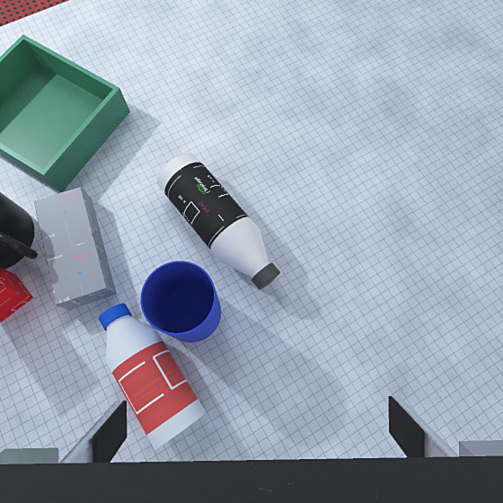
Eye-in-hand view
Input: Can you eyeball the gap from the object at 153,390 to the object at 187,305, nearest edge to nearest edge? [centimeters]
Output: ~0.7 cm
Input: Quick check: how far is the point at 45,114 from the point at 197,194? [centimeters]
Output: ~25.3 cm
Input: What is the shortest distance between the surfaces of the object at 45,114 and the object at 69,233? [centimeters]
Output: ~2.0 cm
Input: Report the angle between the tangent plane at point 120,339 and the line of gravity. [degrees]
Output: ~61°
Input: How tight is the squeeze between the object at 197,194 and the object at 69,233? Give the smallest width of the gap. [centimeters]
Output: ~8.2 cm
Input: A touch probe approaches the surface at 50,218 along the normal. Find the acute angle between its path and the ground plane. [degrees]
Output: ~90°
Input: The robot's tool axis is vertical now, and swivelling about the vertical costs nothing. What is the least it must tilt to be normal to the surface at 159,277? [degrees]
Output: ~90°
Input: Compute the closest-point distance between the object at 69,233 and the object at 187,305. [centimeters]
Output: ~5.6 cm
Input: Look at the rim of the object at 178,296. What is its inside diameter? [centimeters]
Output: ~6.2 cm
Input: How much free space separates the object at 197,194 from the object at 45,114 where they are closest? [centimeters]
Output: ~10.5 cm
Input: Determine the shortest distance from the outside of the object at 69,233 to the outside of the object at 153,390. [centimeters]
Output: ~2.3 cm
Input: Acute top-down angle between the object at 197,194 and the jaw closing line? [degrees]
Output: ~52°
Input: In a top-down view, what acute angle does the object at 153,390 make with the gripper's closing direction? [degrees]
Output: ~57°
